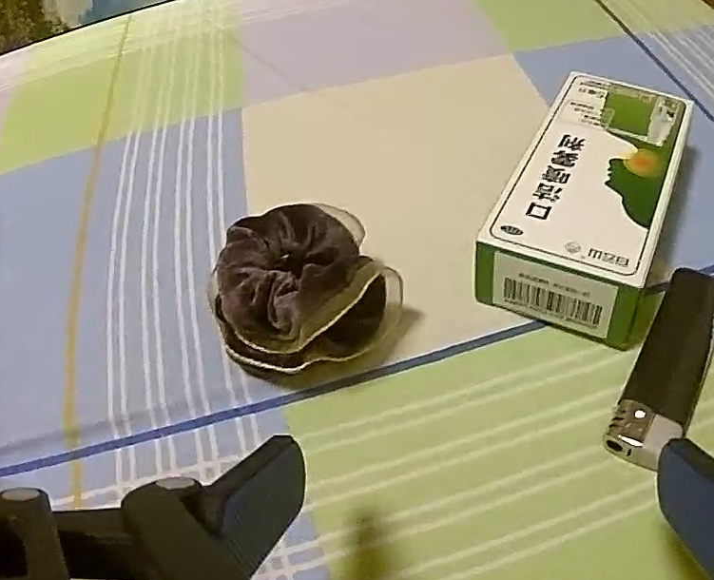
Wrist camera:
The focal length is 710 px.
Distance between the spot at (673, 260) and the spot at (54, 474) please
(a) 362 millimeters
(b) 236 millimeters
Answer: (b)
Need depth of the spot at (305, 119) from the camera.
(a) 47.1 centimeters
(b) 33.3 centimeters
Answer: (b)
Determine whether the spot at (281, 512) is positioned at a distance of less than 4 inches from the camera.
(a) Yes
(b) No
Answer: (b)
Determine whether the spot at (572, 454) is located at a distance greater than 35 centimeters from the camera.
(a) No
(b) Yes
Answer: (a)
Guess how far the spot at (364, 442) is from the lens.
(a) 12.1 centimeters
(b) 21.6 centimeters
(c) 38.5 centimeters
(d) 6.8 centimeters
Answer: (b)
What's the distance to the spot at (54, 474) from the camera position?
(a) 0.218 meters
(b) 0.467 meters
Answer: (a)
